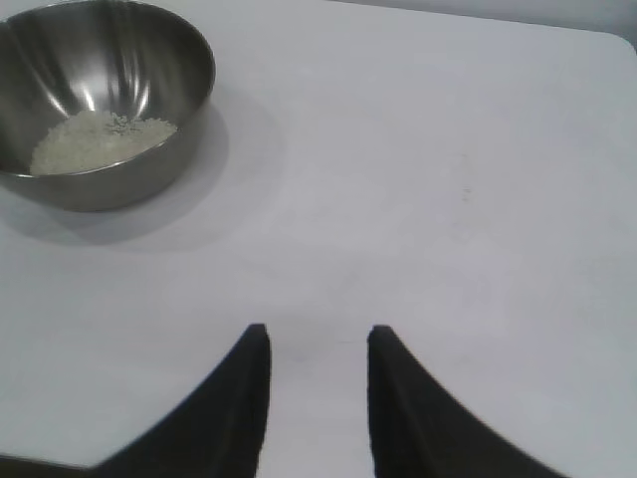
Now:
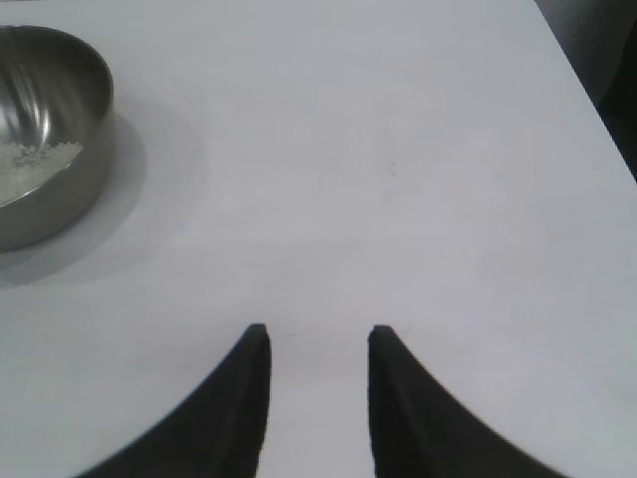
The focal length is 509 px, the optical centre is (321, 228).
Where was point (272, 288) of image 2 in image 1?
[327, 297]
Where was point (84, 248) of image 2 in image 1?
[157, 222]
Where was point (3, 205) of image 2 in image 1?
[98, 170]
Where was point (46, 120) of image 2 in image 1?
[145, 95]
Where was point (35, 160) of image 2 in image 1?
[125, 130]
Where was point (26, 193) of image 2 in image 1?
[117, 163]
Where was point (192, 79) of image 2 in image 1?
[284, 78]
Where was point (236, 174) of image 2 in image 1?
[311, 179]
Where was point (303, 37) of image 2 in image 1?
[398, 54]
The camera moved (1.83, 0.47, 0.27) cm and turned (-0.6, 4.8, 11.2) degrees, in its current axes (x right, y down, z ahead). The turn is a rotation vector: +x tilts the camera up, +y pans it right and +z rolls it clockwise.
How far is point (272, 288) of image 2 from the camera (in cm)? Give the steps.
In image 1: (327, 297)
Lens distortion: small
Without the rotation = (327, 297) rotated by (0.6, -4.8, -11.2) degrees = (297, 293)
Shift in x = 297 − 272 = 25 px
Pixels from centre = 297 − 321 = -24 px
Depth = (focal length × move right − pixels from centre × move ahead) / shift = (509 × 1.83 − (-24) × 0.27) / 25 = (931.47 − (-6.48)) / 25 = 937.95 / 25 = 37.5 cm
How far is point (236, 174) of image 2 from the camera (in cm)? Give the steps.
In image 1: (311, 179)
Lens distortion: small
Without the rotation = (311, 179) rotated by (0.6, -4.8, -11.2) degrees = (258, 180)
Shift in x = 258 − 236 = 22 px
Pixels from centre = 258 − 321 = -63 px
Depth = (focal length × move right − pixels from centre × move ahead) / shift = (509 × 1.83 − (-63) × 0.27) / 22 = (931.47 − (-17.01)) / 22 = 948.48 / 22 = 43.1 cm
